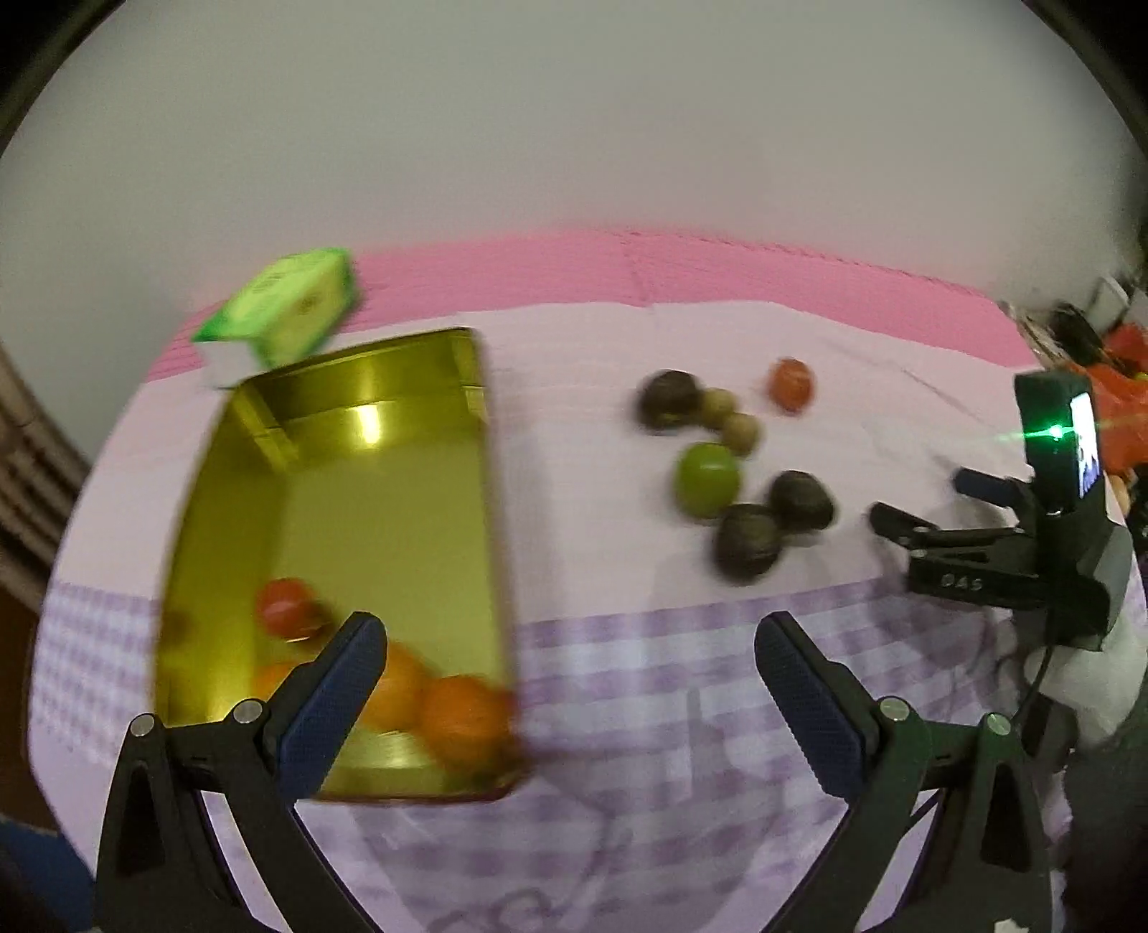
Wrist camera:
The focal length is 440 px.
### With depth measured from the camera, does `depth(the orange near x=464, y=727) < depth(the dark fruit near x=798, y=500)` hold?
yes

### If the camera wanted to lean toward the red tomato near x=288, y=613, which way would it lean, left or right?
left

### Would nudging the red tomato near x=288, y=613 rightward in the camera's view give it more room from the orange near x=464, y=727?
no

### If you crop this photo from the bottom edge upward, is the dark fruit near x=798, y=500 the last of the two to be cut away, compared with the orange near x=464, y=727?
yes

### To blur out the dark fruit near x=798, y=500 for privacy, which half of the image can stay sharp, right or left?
left

